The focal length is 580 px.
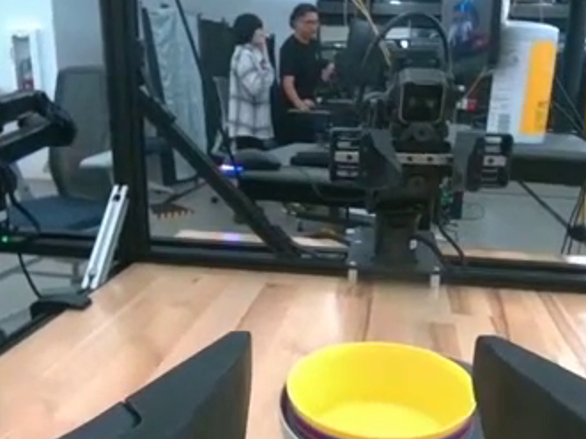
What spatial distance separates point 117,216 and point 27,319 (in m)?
0.211

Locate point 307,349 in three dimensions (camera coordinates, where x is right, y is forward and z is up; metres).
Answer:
(0.015, 0.574, -0.132)

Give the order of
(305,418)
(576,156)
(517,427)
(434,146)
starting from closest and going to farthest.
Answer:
(517,427)
(305,418)
(434,146)
(576,156)

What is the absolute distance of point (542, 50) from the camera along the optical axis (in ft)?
3.735

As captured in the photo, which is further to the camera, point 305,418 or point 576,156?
point 576,156

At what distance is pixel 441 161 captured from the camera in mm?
578

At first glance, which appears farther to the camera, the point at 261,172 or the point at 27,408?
the point at 261,172

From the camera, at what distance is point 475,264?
812 mm

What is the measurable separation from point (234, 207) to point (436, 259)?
0.298 m

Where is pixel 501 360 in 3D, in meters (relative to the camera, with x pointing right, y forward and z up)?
(0.034, 0.090, -0.023)

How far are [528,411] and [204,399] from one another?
4.7cm

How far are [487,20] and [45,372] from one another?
995 mm

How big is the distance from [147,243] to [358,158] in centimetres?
41.2

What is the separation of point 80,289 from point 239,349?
27.45 inches

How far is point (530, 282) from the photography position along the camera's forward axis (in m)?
0.764

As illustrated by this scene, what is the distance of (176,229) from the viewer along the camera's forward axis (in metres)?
0.982

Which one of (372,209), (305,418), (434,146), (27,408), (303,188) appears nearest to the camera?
(305,418)

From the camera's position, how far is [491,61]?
114.1 centimetres

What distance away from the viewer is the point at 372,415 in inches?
14.99

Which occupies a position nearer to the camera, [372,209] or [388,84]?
[388,84]

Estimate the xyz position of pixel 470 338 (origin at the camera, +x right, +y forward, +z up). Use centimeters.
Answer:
(19.1, 60.1, -12.8)

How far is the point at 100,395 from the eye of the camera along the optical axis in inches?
19.04

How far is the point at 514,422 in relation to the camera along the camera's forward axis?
0.085m
